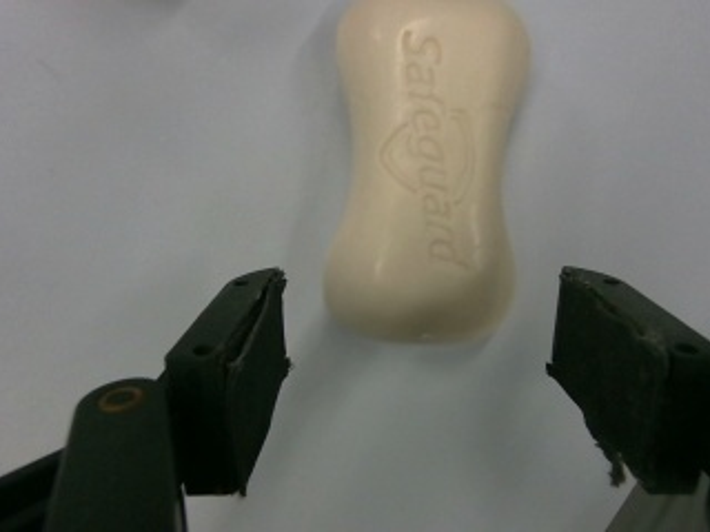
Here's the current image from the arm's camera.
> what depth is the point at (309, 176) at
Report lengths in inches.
about 5.7 in
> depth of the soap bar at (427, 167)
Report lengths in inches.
about 4.6 in
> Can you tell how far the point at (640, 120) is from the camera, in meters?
about 0.145 m
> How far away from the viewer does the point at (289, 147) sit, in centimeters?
about 14.6 cm
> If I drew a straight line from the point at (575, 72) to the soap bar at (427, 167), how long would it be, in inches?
about 2.7 in
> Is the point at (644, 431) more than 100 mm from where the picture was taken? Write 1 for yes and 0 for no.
0
